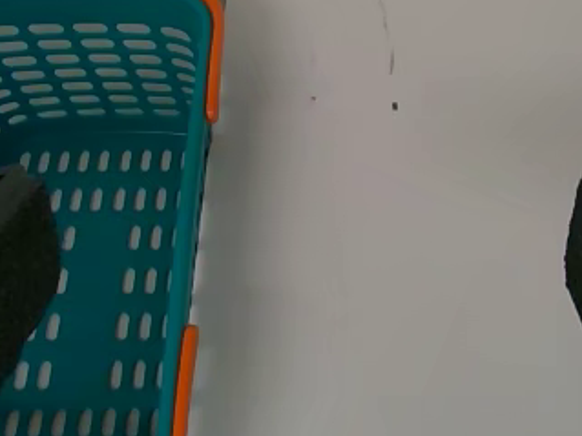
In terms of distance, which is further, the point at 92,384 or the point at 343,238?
the point at 92,384

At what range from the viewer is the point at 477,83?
49.3cm

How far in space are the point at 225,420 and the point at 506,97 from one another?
11.01 inches

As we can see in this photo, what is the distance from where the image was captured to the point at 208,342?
448 millimetres

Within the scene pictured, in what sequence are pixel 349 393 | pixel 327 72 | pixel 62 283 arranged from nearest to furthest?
pixel 349 393 < pixel 327 72 < pixel 62 283

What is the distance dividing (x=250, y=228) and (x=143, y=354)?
0.179 m

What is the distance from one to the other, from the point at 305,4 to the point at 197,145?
16.8 centimetres

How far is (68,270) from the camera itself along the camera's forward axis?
621 mm

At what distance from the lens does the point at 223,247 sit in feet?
1.535

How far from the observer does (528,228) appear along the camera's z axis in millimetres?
453

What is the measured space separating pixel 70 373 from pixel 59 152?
19.7 cm

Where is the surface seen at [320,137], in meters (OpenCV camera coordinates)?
(0.021, -0.055, 0.489)

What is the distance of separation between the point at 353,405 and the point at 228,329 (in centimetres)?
8.7

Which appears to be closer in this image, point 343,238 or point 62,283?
point 343,238

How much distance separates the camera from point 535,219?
0.455 metres

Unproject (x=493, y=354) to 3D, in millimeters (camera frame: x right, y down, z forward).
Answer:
(122, 81, 429)

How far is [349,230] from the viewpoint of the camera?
18.26 inches

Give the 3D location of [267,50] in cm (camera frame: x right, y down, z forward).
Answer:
(-1.7, -12.3, 51.7)

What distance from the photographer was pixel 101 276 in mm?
617

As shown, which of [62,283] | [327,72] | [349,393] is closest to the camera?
[349,393]

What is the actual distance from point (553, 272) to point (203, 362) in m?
0.222

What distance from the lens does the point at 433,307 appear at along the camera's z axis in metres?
0.442
